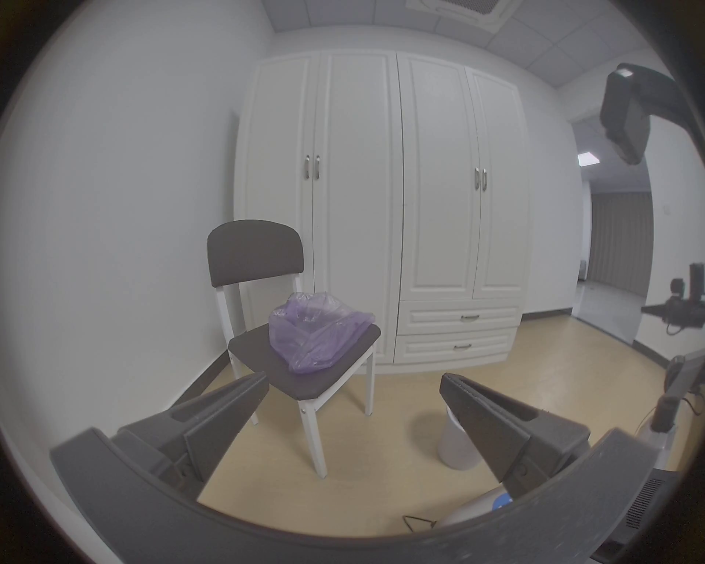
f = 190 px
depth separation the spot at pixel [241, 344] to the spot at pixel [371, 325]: 6.1 inches.
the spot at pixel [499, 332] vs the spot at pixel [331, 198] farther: The spot at pixel [499, 332].
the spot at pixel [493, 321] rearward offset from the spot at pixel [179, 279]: 8.7 inches.
